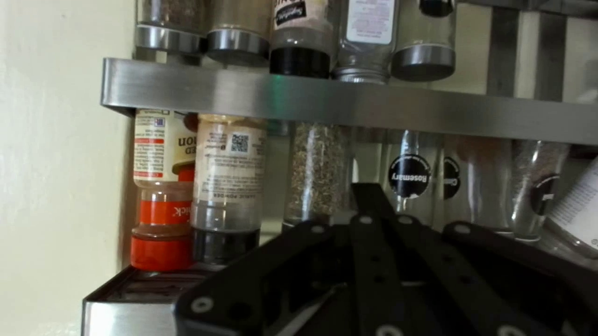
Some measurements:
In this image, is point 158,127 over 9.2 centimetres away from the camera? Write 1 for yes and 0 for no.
1

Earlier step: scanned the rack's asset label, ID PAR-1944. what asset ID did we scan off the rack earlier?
The scanned asset ID was PAR-1944.

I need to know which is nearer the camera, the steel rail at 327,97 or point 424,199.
The steel rail at 327,97

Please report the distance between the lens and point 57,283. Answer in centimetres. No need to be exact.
24 centimetres

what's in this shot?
A metal rack holding rows of spice and herb containers, with a black gripper reaching in from the bottom.

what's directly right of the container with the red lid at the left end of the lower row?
A black-capped container with a QR code on its label is next to it.

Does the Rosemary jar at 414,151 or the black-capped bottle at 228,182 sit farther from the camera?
The Rosemary jar

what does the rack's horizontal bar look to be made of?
Brushed metal, probably steel

